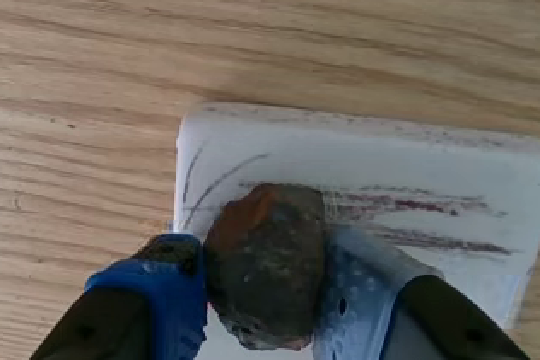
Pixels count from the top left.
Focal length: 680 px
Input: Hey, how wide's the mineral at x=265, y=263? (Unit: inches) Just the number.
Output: 0.9
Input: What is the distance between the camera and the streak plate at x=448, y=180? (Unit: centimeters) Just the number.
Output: 10.7
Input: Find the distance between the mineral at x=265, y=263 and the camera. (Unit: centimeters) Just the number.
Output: 12.8
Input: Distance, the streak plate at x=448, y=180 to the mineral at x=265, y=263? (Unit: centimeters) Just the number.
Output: 3.7
